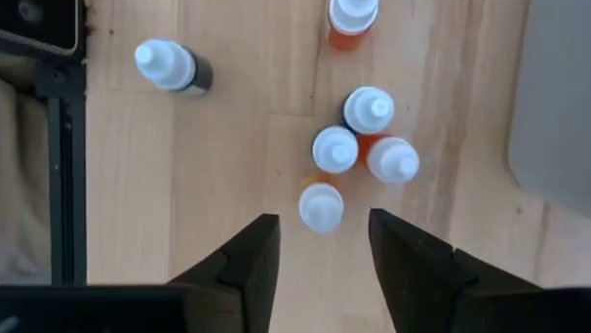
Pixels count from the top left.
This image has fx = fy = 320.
With the camera looking straight north, which compass direction, west or east, leads from the small white-capped bottle at [179, 71] toward the orange small bottle at [353, 7]?
east
If you stood in front of the camera looking at it, would the small white-capped bottle at [179, 71] be on your left?
no
To drag a selection box from the center of the orange small bottle at [353, 7] to the center of the small white-capped bottle at [179, 71] in top-origin pixel coordinates, would the y displacement be negative or positive?
positive
